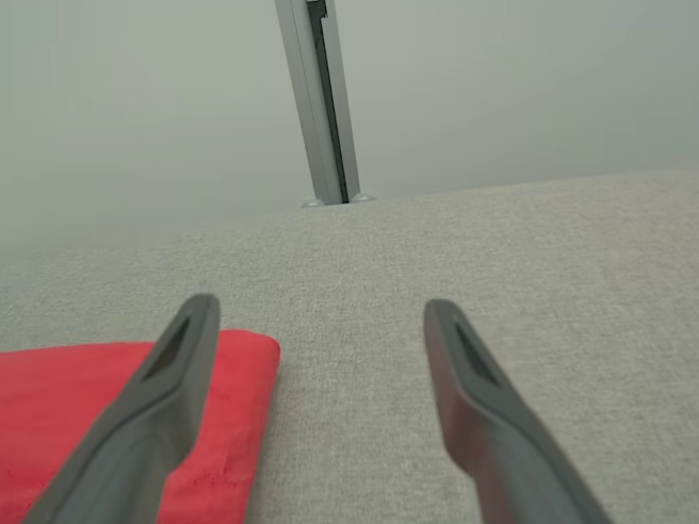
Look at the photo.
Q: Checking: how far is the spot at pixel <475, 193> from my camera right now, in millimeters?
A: 399 mm
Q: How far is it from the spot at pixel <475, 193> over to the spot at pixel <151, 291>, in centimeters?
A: 24.4 cm
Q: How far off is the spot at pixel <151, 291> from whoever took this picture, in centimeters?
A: 32.1 cm
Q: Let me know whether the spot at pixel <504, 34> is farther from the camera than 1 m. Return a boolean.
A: false
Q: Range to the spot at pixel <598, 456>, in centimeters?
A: 18.1 cm
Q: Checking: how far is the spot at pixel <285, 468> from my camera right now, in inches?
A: 7.6 in
